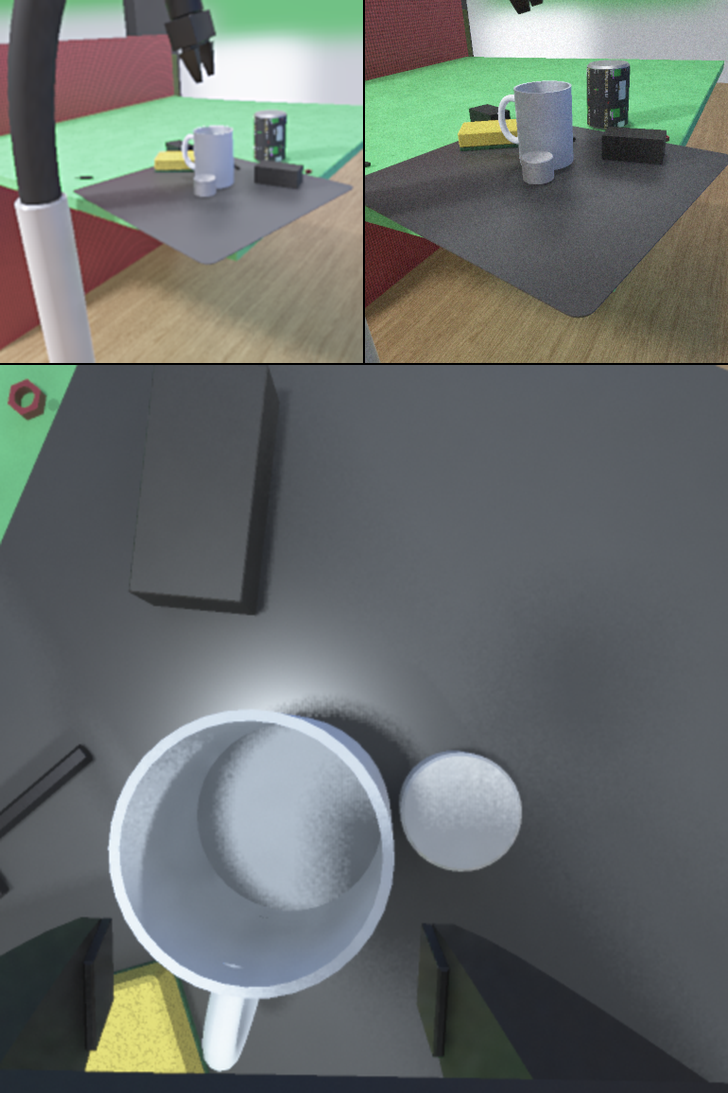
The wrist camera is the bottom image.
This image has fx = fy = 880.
**Work out how far left or right the nut is from the claw. [millimetres] Return JSON. Use signs: + is right.**
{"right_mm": -102}

**For the tool to point directly at the nut, does it move up or down in the camera picture? Return JSON.**
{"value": "up"}

**left/right distance from the fingertips to the cylinder at 459,809
[millimetres] Return JSON. Use signs: + is right.**
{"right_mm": 66}

**What forward advance puts the fingertips level with the nut? [millimetres] Return JSON.**
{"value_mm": 248}

